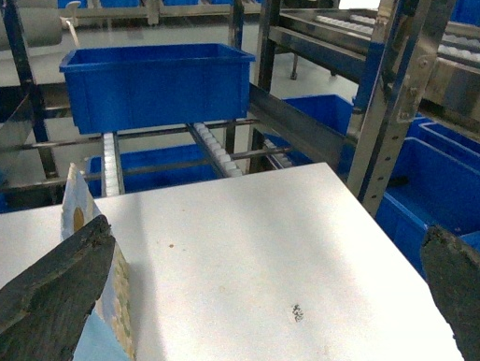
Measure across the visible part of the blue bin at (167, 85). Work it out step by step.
Real size ~ 43.4 cm
Edges: (69, 92), (248, 81)
Apparent size = sqrt((248 - 69)**2 + (92 - 81)**2) = 179 px
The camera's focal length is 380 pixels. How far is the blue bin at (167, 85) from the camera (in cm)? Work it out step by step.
Depth = focal length * real size / apparent size = 380 * 43.4 / 179 = 92.1 cm
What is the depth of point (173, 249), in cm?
46.2
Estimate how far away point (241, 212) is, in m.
0.523
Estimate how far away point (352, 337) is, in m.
0.383
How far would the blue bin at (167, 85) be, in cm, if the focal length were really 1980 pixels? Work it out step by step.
Depth = focal length * real size / apparent size = 1980 * 43.4 / 179 = 480.1 cm
